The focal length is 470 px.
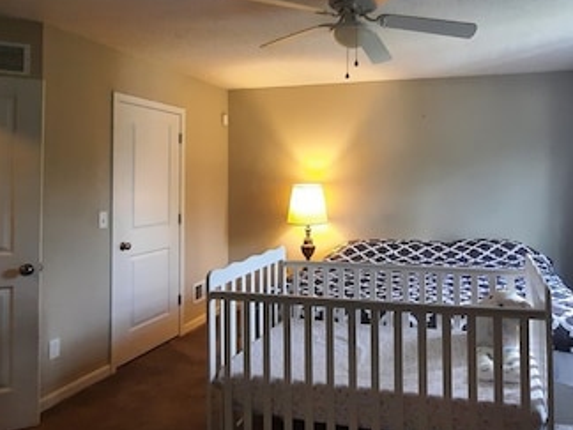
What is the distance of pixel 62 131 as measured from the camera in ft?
10.5

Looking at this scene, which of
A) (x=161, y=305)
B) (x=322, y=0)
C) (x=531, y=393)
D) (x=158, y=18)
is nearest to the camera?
(x=531, y=393)

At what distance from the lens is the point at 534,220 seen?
4.02 metres

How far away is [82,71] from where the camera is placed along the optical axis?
330 centimetres

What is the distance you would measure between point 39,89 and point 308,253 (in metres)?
2.59

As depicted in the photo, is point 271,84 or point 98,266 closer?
point 98,266

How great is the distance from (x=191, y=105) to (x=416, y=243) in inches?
96.3

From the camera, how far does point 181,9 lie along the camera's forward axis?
266 centimetres

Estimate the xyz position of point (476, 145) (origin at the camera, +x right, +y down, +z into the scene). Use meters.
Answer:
(1.81, -0.66, 4.16)

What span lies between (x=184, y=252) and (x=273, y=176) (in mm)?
1173

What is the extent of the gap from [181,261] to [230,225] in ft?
3.00

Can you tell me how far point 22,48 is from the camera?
298 cm

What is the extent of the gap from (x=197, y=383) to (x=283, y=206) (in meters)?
2.05

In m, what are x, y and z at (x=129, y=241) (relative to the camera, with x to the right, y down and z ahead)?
(-1.14, 0.16, 3.85)

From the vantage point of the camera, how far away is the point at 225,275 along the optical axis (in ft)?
7.34

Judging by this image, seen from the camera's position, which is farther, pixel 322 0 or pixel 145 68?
pixel 145 68

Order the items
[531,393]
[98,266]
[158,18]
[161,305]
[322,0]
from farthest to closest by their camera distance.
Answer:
[161,305] → [98,266] → [158,18] → [322,0] → [531,393]

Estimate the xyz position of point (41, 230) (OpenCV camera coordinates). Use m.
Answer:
(-1.38, 0.06, 3.03)

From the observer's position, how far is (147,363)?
3.86 metres

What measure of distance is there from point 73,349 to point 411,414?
2380mm

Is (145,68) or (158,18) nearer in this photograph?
(158,18)

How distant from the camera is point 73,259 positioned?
337cm

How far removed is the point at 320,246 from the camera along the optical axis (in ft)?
16.2
